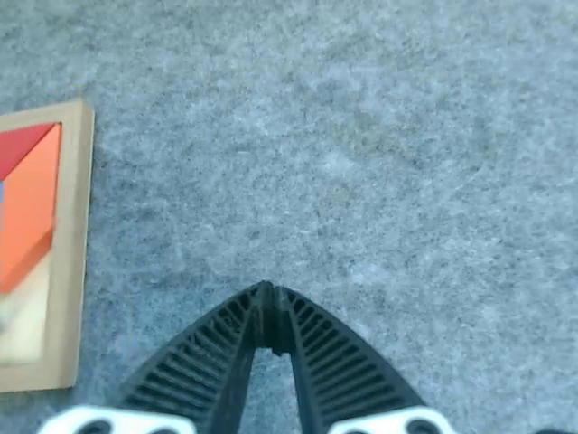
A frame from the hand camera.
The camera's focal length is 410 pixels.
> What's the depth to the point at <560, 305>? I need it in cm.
~13.1 cm.
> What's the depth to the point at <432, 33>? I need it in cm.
~16.6 cm.
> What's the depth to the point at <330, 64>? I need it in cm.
~17.1 cm.
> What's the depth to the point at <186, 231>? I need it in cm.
~16.2 cm.
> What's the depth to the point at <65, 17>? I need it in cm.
~20.9 cm.
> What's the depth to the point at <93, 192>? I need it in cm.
~17.6 cm.
